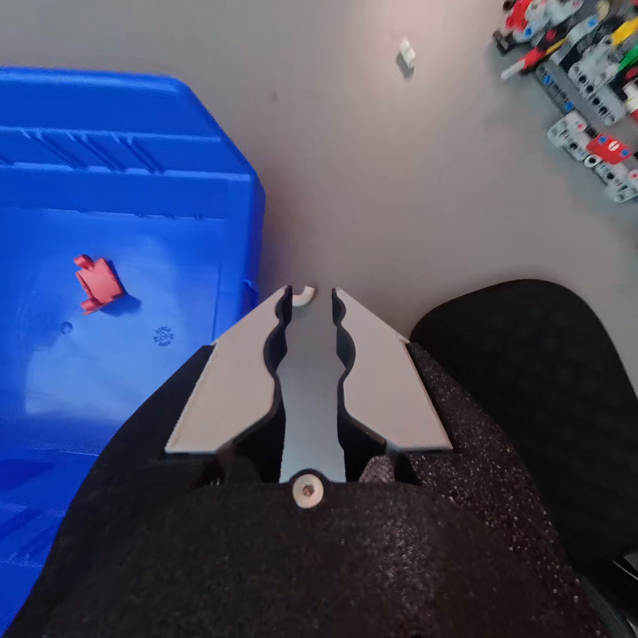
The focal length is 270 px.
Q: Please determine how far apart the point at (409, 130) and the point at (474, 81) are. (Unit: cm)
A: About 6.0 centimeters.
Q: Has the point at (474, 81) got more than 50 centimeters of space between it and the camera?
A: Nope
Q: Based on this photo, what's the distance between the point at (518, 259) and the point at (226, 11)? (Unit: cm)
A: I'd say 29.7 centimeters.
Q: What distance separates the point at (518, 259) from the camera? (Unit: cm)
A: Close to 19.1 centimeters.
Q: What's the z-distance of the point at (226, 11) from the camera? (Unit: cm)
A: About 21.3 centimeters.
